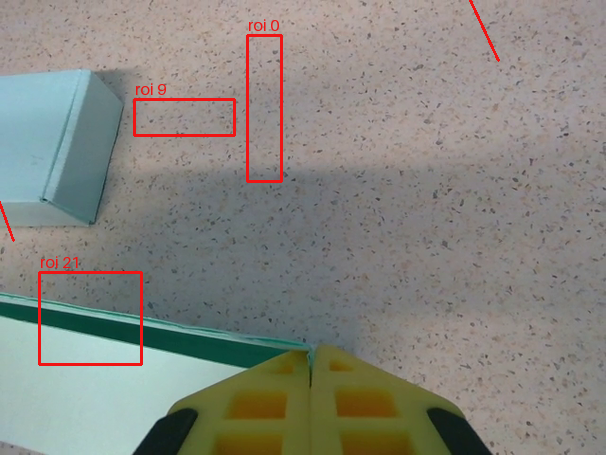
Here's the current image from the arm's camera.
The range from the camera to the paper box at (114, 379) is 12cm.
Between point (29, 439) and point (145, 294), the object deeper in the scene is point (145, 294).
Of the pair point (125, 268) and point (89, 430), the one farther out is point (125, 268).
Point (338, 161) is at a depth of 25cm.
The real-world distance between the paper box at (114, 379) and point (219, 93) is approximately 22cm.
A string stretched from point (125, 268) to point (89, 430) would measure 15cm.
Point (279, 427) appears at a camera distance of 6cm.
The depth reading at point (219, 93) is 28cm.
